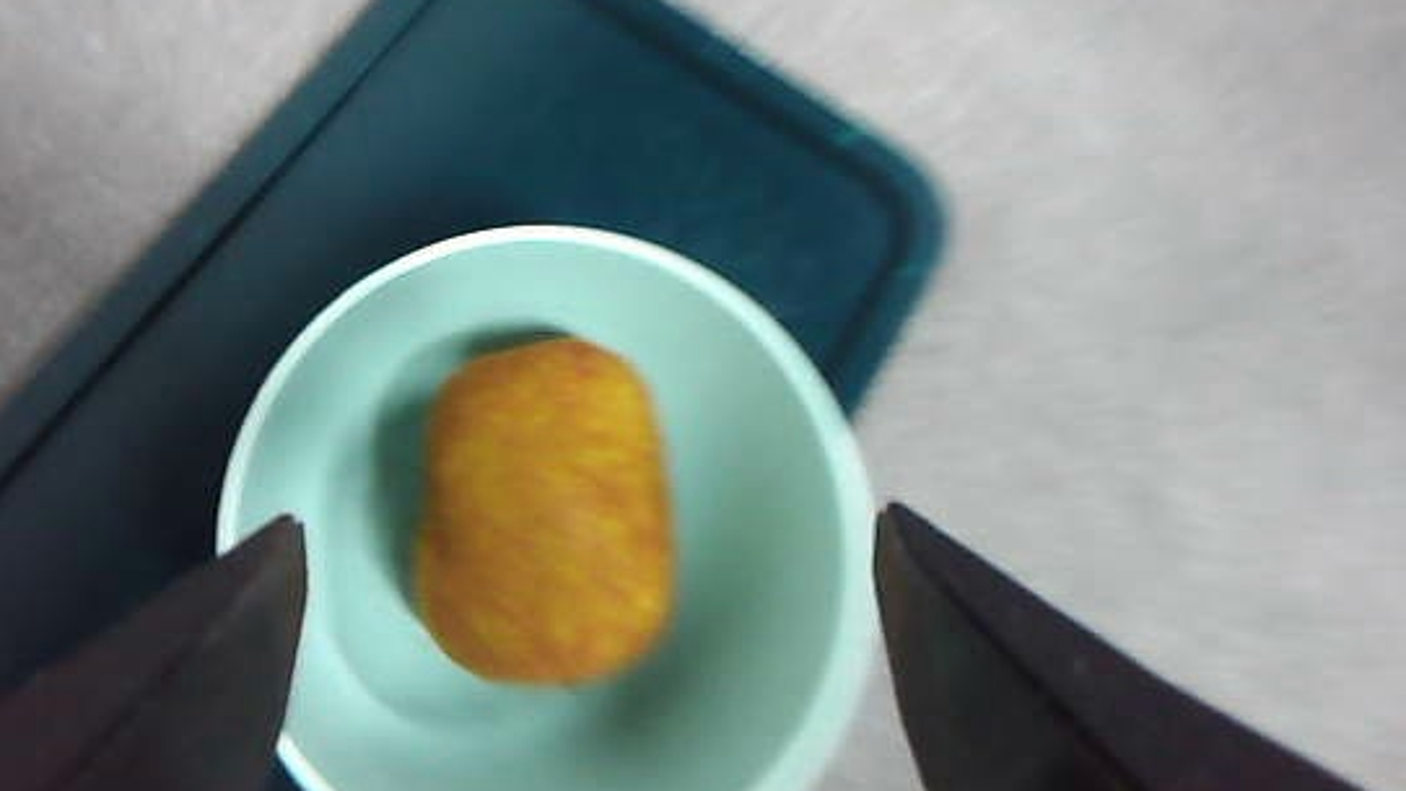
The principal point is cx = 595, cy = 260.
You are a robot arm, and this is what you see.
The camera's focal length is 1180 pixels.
> Report x, y, z in cm for the orange-brown fruit, relative to the camera, with axes x forward, y left, z up.
(23.1, 1.0, -4.9)
